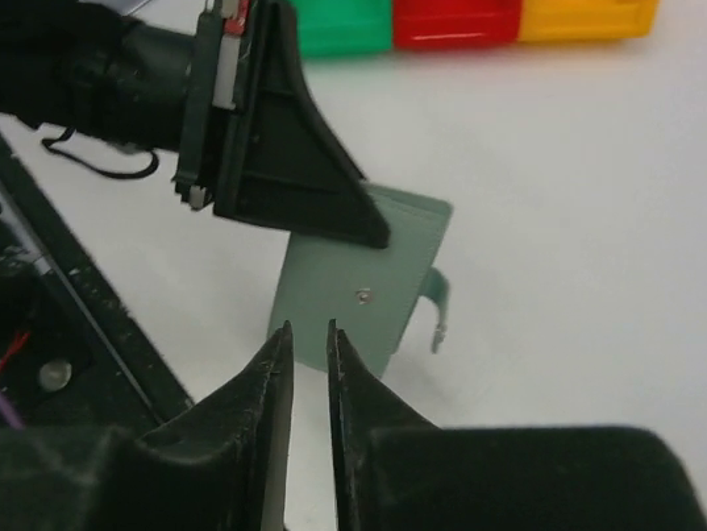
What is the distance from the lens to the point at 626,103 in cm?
50.5

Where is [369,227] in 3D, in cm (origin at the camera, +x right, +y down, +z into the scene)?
(0.8, -1.9, 25.9)

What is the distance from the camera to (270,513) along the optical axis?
9.0 centimetres

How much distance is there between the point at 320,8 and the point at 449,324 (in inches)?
14.84

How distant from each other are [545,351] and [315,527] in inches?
9.11

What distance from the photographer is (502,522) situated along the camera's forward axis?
0.03m

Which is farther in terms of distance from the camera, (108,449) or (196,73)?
(196,73)

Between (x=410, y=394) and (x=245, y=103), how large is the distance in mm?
283

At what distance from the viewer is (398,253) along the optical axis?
266 millimetres

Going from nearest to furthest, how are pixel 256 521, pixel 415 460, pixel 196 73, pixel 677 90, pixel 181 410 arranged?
pixel 415 460, pixel 256 521, pixel 196 73, pixel 181 410, pixel 677 90

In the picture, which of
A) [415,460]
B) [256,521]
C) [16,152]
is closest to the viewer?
[415,460]

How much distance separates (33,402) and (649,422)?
1.684ft

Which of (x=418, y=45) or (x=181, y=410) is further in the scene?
(x=418, y=45)

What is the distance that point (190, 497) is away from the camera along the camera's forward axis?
0.05 metres

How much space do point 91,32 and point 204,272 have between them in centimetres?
28.9

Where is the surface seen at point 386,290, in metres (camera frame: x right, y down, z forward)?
(0.017, 0.013, 0.272)

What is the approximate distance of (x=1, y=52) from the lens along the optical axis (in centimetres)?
21.0

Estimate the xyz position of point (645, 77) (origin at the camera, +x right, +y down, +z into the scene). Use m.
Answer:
(0.285, -0.183, 0.514)

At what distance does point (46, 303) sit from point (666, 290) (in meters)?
0.55

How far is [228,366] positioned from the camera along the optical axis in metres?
0.44

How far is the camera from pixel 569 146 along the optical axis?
1.616ft

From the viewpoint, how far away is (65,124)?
231mm

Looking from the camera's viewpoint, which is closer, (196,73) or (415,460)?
(415,460)
